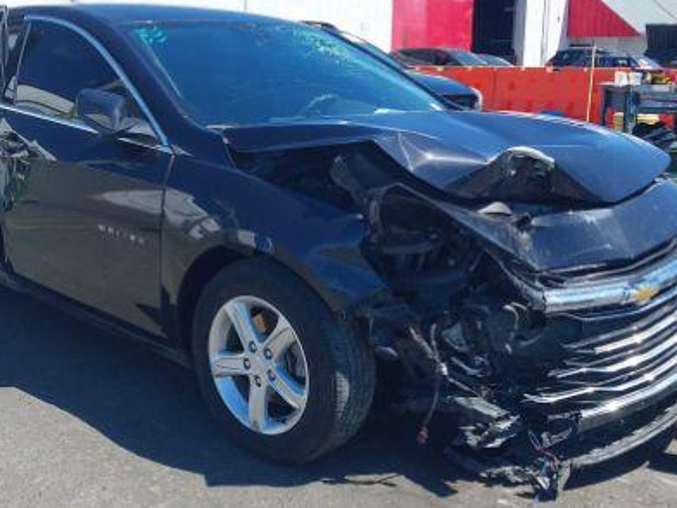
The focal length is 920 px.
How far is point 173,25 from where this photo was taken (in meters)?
4.40

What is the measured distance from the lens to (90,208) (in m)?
4.07

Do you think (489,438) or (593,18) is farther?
(593,18)

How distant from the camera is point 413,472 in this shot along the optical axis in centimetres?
350

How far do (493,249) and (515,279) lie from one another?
0.12 metres

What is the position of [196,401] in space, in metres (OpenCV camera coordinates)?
(-0.65, 0.67, 4.14)

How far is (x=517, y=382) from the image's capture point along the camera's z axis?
3.10 m

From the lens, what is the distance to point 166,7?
4.75 m

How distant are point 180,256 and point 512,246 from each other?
4.38ft

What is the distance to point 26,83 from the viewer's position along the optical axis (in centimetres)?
462

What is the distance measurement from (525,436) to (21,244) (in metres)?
2.71

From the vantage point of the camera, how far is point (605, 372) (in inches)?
123

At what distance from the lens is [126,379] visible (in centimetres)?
436

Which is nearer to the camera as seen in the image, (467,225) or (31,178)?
(467,225)

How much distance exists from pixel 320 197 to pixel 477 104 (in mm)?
2107

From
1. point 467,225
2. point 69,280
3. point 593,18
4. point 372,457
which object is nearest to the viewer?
point 467,225

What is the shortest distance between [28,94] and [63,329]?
1311mm

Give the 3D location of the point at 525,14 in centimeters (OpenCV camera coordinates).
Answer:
(748, -958, 3724)

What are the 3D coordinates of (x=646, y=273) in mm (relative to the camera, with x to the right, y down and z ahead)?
(1095, 71, 3332)

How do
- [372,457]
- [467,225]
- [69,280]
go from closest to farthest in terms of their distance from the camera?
1. [467,225]
2. [372,457]
3. [69,280]

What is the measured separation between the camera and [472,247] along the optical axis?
315cm

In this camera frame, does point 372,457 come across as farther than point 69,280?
No

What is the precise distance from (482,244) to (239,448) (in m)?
1.33
